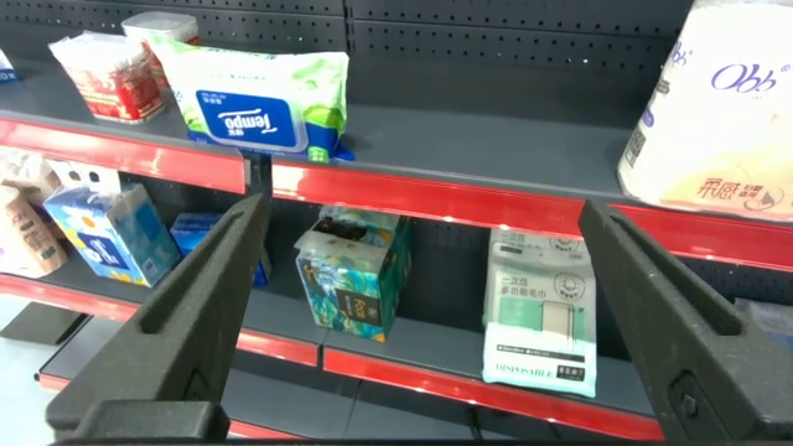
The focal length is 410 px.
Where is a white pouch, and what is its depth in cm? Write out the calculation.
Position in the image: (538, 309)
Endpoints: (484, 307), (595, 317)
Apparent span = sqrt((595 - 484)^2 + (317 - 307)^2) = 111 px
Physical span: about 16.7 cm
Depth = focal length * physical span / apparent span = 410 * 16.7 / 111 = 61.7 cm
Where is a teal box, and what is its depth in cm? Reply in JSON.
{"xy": [353, 279], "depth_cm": 56.7}
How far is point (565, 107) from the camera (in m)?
0.494
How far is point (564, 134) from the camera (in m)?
0.451
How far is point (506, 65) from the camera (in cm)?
56.8
